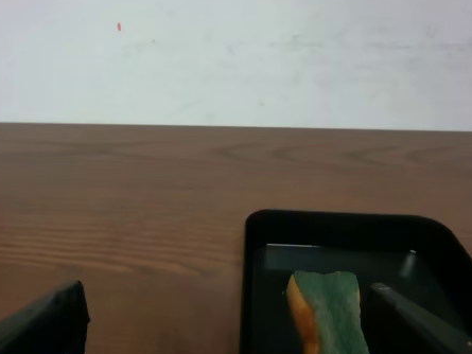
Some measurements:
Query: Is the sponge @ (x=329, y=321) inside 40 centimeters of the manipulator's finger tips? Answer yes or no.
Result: Yes.
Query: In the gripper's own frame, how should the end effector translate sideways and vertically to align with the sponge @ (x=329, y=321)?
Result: 7.6 centimeters right, then 12.9 centimeters down.
